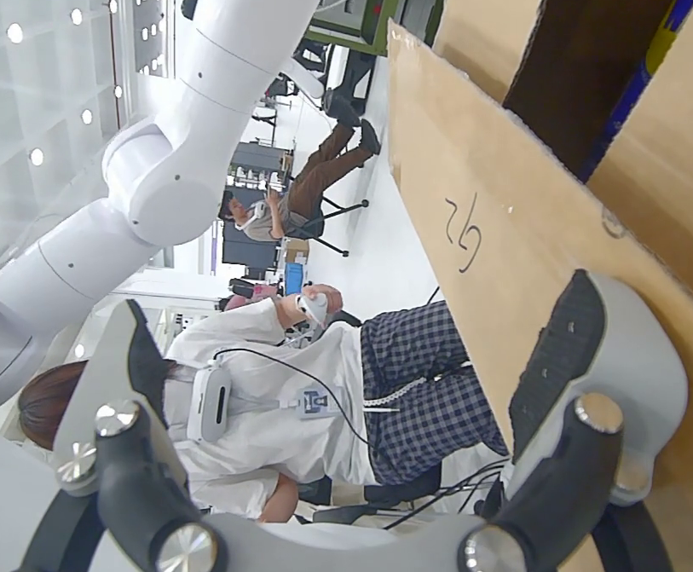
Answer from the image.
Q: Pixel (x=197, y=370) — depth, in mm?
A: About 909 mm.
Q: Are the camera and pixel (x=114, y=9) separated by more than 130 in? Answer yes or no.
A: Yes.
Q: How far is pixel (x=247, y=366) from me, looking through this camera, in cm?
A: About 93.9 cm.
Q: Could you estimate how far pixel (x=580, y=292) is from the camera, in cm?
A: About 8.8 cm.
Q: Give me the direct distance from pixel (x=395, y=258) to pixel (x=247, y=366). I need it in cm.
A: About 151.7 cm.
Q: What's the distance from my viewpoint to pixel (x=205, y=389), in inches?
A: About 33.6 in.
